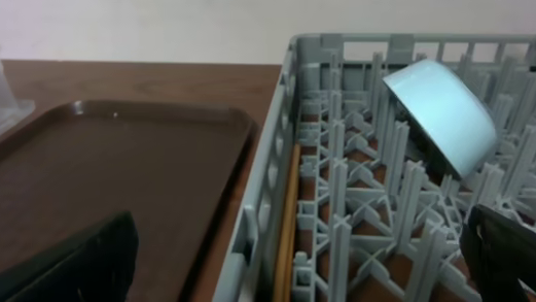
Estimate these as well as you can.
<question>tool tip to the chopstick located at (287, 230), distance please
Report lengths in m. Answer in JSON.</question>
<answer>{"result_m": 0.192}</answer>
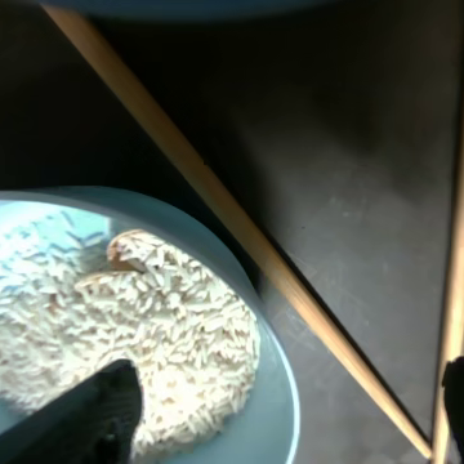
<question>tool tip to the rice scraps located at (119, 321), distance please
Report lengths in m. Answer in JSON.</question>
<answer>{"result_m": 0.072}</answer>
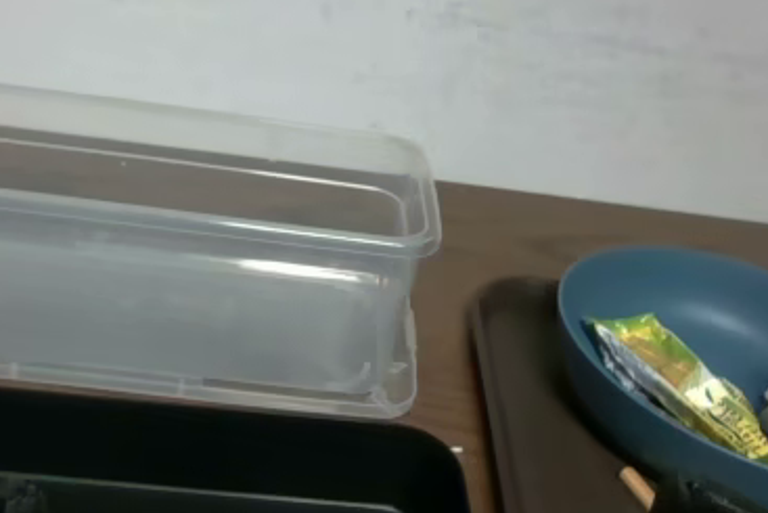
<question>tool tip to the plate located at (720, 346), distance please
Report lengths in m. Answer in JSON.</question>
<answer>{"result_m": 0.403}</answer>
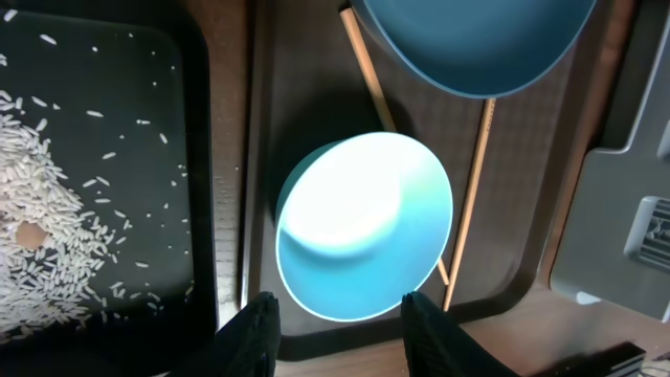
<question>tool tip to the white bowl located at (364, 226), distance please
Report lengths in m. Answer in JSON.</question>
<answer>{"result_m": 0.164}</answer>
